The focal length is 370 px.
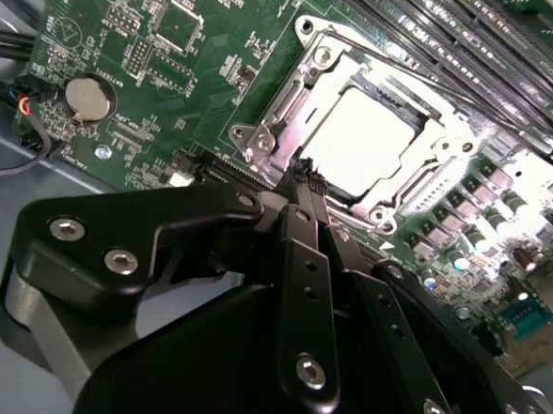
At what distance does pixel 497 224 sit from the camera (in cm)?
19.1

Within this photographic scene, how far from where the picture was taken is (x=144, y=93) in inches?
6.75

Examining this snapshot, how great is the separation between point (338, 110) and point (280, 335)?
0.120 meters

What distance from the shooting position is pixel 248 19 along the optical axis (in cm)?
15.4

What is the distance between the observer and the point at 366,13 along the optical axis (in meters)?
0.149

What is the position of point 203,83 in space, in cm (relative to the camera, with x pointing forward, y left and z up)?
(16.8, 3.3, 5.6)

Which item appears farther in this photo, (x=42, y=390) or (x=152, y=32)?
(x=42, y=390)

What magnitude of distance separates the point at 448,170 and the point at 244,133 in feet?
0.333

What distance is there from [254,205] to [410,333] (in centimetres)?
5.5

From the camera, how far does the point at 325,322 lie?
0.251ft

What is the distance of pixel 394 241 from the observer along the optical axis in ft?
0.682

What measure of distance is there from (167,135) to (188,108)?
0.018 metres

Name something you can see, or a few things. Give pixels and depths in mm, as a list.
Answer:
- coin battery [90,98]: 167 mm
- cpu cover [283,111]: 167 mm

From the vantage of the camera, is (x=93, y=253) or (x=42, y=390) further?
(x=42, y=390)

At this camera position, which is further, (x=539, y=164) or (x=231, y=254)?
(x=539, y=164)

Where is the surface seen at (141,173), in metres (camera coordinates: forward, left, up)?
(0.192, 0.070, 0.018)

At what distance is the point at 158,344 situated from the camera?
0.211 feet

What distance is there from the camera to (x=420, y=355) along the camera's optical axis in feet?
0.260
